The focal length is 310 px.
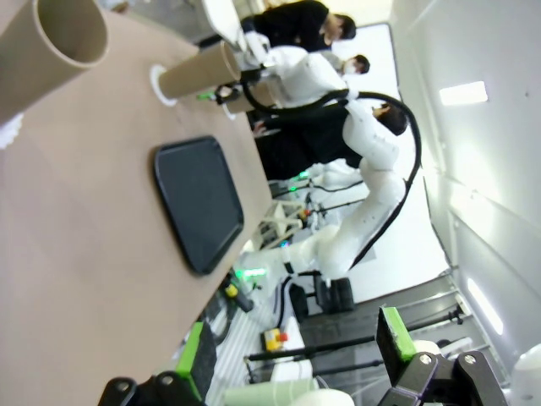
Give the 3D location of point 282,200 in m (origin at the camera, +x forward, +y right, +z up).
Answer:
(2.608, 0.102, 0.069)

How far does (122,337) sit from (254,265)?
31.14 inches

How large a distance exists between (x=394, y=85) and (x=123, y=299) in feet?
13.76

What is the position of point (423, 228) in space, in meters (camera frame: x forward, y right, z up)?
(4.104, 2.235, -0.300)

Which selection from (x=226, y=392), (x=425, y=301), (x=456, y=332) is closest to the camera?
(x=226, y=392)

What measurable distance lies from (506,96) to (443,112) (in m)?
1.42

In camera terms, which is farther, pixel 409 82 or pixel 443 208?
pixel 443 208

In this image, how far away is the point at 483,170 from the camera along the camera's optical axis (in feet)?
8.94

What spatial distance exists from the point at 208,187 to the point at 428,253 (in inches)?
166.83

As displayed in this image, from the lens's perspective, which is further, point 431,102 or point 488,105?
point 431,102

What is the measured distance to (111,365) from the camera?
12.10 inches

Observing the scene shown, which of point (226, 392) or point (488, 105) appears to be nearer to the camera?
point (226, 392)

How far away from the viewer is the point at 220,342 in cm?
84.0

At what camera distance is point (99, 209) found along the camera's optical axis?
367mm

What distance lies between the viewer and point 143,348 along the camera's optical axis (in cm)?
37.1

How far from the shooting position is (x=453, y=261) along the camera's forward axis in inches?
161.51

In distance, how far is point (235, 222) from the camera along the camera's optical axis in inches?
31.83

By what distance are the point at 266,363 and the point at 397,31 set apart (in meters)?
3.94

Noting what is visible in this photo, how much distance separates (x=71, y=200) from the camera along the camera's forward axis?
321mm

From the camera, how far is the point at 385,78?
11.866 ft

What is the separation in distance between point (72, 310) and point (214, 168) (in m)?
0.53

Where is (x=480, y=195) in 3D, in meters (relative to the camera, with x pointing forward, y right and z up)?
(2.922, 2.381, 0.141)

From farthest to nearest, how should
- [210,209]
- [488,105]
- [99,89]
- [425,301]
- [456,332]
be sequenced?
[425,301], [456,332], [488,105], [210,209], [99,89]
